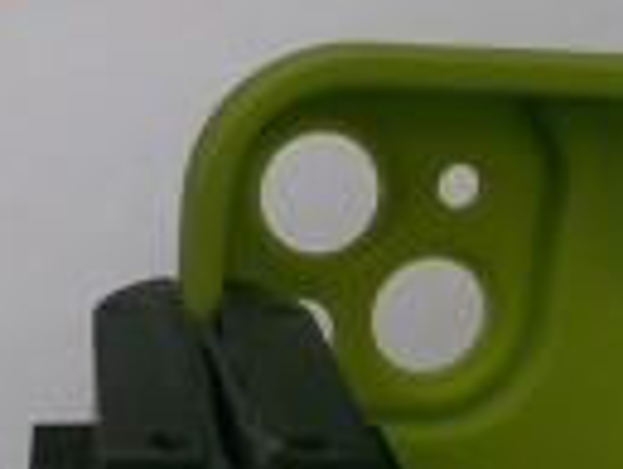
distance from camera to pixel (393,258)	3.9 inches
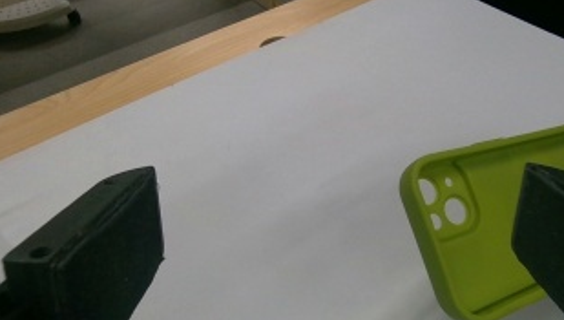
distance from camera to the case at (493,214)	7.4 inches
